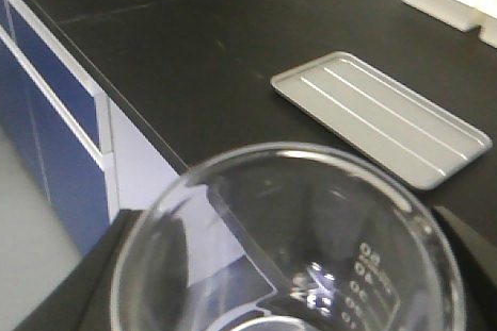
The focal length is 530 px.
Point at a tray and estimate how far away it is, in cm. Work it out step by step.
Position in the image: (379, 117)
Edges: (293, 68), (462, 168)
Size in pixels = sqrt((462 - 293)**2 + (168 - 68)**2) = 196 px
Real size ~ 25.6 cm
Distance from the camera = focal length * real size / size in pixels = 530 * 25.6 / 196 = 69.2 cm
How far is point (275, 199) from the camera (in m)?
0.118
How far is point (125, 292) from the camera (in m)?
0.092
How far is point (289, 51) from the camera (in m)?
0.793
